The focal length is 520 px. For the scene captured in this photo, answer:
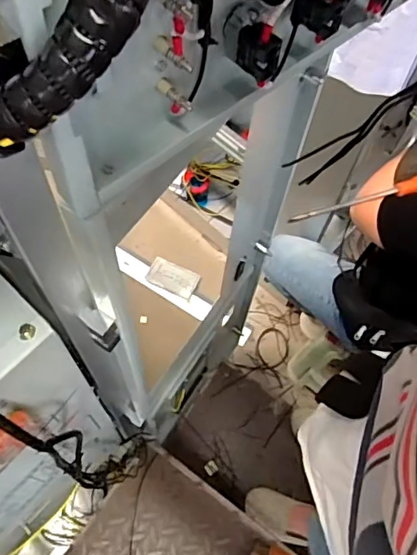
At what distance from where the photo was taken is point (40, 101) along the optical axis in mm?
206

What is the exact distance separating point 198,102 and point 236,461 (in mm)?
1065

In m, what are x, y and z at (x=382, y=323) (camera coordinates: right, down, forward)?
(0.405, 0.098, 1.242)

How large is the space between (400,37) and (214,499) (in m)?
0.868

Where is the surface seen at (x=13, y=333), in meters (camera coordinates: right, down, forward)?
(-0.164, 0.044, 0.452)

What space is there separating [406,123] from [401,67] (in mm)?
365

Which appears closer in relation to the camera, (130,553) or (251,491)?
(130,553)

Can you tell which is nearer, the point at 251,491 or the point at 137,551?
the point at 137,551

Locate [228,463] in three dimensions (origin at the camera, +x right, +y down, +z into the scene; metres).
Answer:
(0.046, 0.421, 1.283)

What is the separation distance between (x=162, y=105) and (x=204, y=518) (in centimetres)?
83.8

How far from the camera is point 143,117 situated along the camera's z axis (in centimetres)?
36.2

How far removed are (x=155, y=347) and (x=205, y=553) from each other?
990 millimetres

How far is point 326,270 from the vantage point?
136.9cm

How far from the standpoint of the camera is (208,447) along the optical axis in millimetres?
1302

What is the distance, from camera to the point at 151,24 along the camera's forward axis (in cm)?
29.1

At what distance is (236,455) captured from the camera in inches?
50.83

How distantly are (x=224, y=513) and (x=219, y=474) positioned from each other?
0.276 metres

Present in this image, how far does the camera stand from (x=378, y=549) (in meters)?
0.299

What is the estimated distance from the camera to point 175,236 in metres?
2.048

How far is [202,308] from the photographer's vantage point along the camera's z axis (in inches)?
76.76
